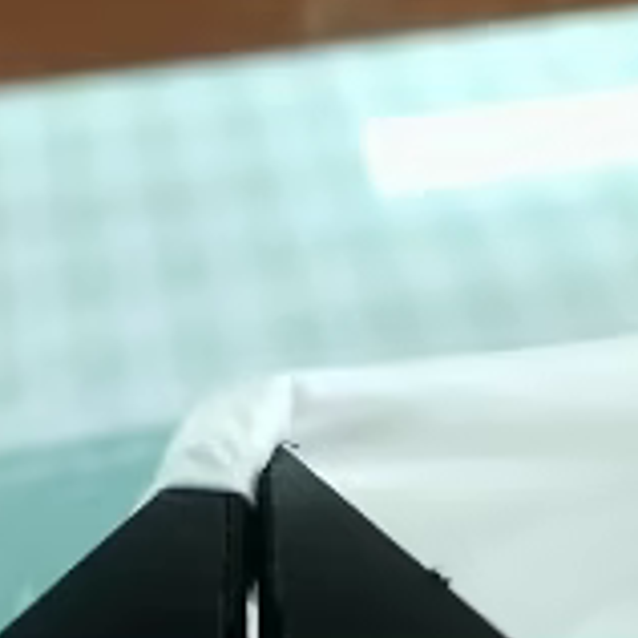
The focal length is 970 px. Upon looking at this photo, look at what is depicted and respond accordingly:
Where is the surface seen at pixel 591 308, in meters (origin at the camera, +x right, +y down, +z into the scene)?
(0.210, -0.008, 0.762)

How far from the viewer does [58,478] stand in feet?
2.150

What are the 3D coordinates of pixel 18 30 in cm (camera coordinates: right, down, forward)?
(-26.8, -25.8, 85.4)

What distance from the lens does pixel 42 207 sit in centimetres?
76.7

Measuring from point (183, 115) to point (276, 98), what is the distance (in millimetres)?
82

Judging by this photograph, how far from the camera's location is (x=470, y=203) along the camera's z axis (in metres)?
0.806

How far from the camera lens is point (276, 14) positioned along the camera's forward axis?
0.887 metres

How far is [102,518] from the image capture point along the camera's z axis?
64.6cm

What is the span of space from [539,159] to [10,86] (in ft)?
1.497

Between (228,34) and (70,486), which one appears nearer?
(70,486)

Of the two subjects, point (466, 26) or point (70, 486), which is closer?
point (70, 486)

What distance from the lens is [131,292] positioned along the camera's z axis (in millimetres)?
736

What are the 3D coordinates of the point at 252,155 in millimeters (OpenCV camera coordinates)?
(-56, -138, 815)

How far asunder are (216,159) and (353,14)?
20.5 cm

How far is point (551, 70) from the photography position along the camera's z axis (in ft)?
2.911

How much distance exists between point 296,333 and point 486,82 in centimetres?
31.2

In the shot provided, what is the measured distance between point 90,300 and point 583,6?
0.538m

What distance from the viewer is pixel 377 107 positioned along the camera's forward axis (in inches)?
33.52

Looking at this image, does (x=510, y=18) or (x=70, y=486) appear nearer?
(x=70, y=486)

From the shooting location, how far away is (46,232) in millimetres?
756

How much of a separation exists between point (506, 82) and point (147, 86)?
0.318 m
